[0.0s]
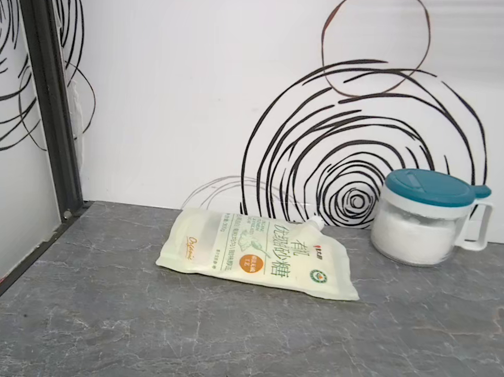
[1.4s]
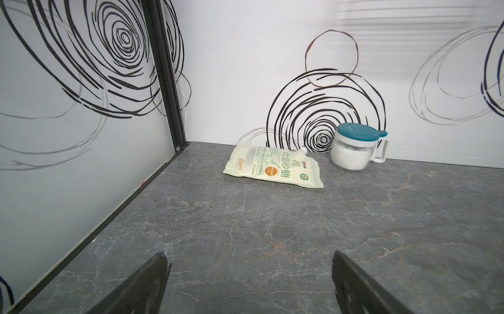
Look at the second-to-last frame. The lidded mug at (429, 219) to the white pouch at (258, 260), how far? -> Around 7.2 in.
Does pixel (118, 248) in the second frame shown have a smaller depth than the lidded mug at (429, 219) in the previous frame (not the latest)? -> Yep.
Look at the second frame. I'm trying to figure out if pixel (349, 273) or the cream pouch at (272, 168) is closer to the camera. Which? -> Pixel (349, 273).
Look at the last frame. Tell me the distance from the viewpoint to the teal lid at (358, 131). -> Around 15.0 in.
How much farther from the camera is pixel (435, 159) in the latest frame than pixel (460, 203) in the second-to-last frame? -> 3.0 in.
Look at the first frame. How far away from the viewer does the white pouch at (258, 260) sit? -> Around 15.1 in.
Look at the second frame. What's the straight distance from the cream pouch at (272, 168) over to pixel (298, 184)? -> Around 2.6 in.
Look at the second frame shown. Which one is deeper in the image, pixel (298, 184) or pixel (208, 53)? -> Pixel (208, 53).
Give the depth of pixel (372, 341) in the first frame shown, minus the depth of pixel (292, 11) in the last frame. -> -3.2 in.
